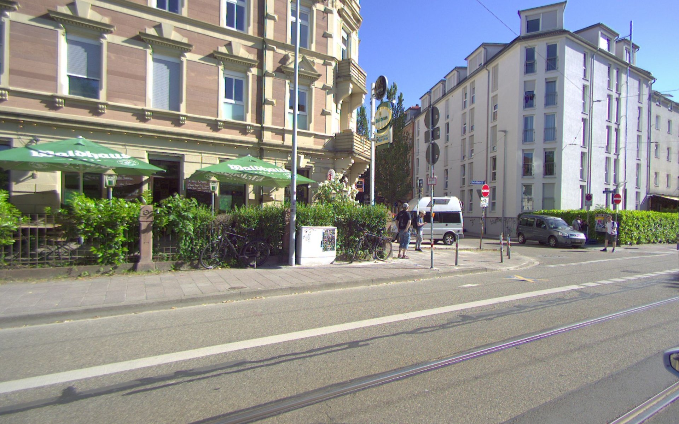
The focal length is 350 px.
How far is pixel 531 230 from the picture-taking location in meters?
21.2

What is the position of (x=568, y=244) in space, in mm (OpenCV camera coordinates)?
(12822, 1633, 19685)

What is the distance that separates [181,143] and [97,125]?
2743mm

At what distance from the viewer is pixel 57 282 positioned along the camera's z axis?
6760mm

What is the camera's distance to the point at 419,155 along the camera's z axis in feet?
163

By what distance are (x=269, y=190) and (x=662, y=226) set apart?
2617 centimetres

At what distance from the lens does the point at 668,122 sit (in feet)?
128

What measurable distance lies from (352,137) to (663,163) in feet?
135

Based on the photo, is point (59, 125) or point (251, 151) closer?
point (59, 125)

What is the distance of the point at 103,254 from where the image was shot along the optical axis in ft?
25.1

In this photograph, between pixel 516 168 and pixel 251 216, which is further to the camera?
pixel 516 168

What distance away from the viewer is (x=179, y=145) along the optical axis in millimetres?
13721

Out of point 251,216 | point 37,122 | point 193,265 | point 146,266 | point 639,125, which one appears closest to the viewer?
point 146,266

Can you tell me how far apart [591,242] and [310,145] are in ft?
56.7

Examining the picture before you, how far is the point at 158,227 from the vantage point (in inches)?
322

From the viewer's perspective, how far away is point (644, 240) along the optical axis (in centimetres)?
2176

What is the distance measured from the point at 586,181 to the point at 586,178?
24 cm

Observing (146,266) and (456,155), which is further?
(456,155)

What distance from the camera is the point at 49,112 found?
11661 millimetres

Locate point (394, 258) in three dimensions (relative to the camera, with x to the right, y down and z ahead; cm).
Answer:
(165, 131, 1085)

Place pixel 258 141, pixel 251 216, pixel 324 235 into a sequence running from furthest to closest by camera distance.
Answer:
pixel 258 141
pixel 324 235
pixel 251 216

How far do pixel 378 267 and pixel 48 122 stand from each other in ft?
38.9

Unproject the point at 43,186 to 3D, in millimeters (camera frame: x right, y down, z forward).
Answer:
(-9978, -898, 11633)
